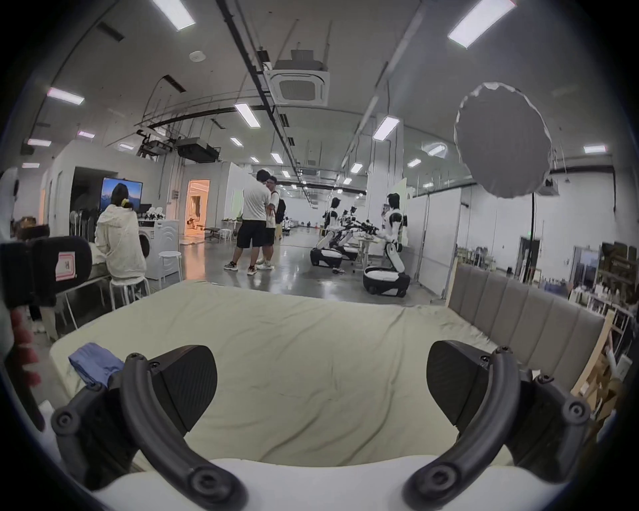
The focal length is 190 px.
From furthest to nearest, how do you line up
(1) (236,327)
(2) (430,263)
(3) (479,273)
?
(2) (430,263), (3) (479,273), (1) (236,327)

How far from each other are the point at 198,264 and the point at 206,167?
5343 millimetres

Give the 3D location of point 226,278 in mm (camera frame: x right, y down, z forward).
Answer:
(-1480, 365, 2774)

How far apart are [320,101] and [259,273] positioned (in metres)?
3.42

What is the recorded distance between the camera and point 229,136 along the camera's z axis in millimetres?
6897

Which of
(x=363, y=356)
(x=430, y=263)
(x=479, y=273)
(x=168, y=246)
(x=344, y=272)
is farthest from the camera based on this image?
(x=344, y=272)

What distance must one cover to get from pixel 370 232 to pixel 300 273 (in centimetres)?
158.9

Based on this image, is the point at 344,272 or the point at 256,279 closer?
the point at 256,279

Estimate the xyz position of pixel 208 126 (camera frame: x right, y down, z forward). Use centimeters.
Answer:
(-464.6, -540.7, 582.8)

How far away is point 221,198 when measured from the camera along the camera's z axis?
6632mm

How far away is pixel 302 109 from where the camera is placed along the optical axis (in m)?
5.68

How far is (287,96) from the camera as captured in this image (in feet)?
8.70

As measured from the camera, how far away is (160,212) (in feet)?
7.14

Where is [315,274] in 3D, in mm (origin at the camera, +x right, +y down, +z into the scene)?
(-73, 362, 3611)

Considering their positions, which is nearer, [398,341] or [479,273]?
[398,341]

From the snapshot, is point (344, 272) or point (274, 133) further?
point (274, 133)

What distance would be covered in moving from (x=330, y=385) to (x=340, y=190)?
8315 mm

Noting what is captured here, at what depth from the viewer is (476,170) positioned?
1.03m

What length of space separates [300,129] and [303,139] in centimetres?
73.1

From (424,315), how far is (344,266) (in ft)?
11.23

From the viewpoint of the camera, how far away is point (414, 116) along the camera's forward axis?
15.920 ft

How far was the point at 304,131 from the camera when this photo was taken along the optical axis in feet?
23.21

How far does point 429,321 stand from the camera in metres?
0.97
